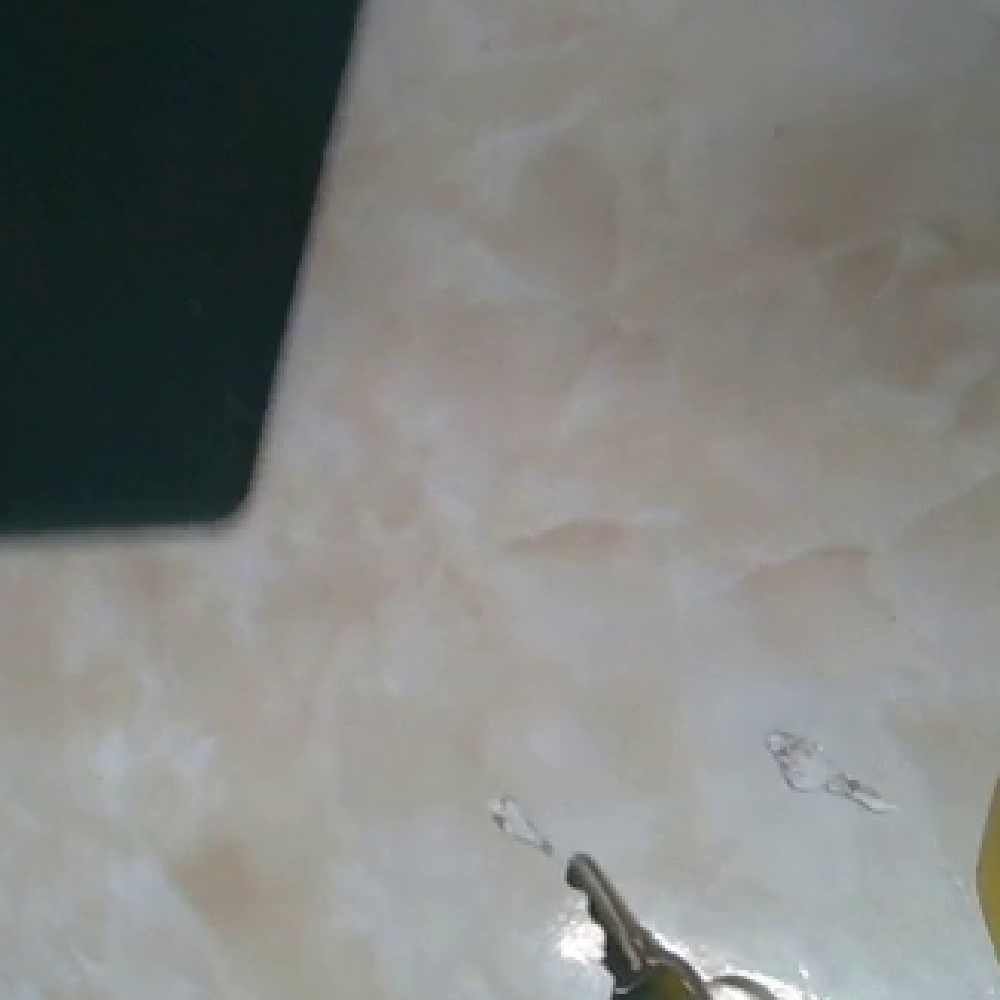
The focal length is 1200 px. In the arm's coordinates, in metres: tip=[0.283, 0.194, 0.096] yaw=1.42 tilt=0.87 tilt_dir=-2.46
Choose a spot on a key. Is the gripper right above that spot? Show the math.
Key: at (614, 937)
Spot straight below the gripper: (866, 682)
Error right in the picture ≈ -0.040 m
Error up in the picture ≈ -0.043 m
Picture right, in the arm's axes = (cos(yaw), sin(yaw)) = (cos(1.42), sin(1.42)) = (0.150, 0.989)
Picture up, in the arm's axes = (-sin(yaw), cos(yaw)) = (-0.989, 0.150)
Move = error right × picture right + error up × picture up = -0.040 × (0.150, 0.989) + (-0.043) × (-0.989, 0.150) = (0.037, -0.046) m
Goal = tip + move = (0.283, 0.194) + (0.037, -0.046) = (0.320, 0.148) m
Length of the move = √(0.037² + (-0.046)²) = 0.059 m
Lined up (within 0.02 m)? 0.059 ≥ 0.02, so no
